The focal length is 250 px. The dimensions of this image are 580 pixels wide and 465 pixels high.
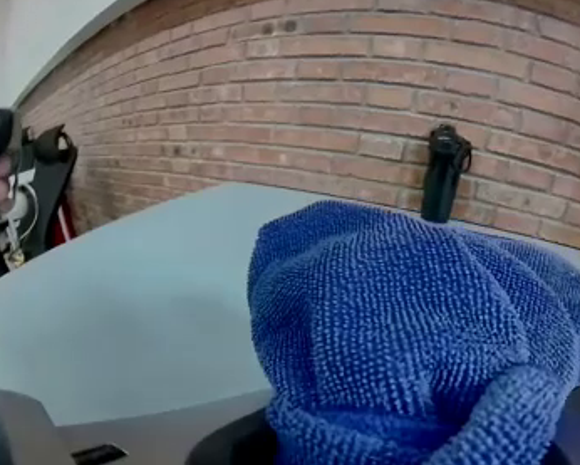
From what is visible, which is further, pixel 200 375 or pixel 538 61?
pixel 538 61

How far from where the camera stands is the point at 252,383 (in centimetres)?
20.1

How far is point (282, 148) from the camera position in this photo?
2.359 ft

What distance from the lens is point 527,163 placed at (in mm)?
384

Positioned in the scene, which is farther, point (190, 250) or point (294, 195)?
point (294, 195)

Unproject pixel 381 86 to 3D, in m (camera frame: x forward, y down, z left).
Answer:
(0.521, -0.346, -0.189)

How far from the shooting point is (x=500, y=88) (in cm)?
37.4

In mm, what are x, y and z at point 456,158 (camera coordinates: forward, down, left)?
(413, -155, -316)

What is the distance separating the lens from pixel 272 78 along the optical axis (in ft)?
2.184

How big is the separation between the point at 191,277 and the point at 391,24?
25.26 inches

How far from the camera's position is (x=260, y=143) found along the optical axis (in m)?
0.753

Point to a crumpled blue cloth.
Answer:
[418,361]

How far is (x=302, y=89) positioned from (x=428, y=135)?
343 mm

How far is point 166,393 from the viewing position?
0.197 m

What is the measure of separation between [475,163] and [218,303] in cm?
56.8

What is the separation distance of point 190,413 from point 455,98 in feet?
2.190

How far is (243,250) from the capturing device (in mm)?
415
